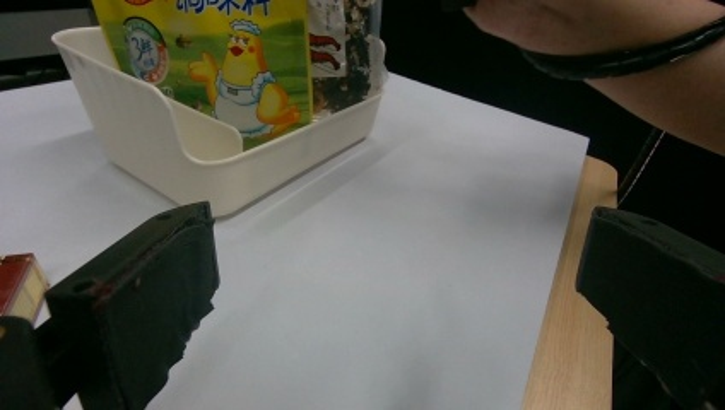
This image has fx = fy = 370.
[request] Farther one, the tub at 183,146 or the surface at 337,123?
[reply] the surface at 337,123
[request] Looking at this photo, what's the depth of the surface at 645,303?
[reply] 6.4cm
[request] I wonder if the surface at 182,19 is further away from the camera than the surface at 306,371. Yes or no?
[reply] yes
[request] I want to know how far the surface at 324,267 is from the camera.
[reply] 23.5cm
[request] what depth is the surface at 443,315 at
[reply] 21.9cm
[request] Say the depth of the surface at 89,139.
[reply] 31.1cm
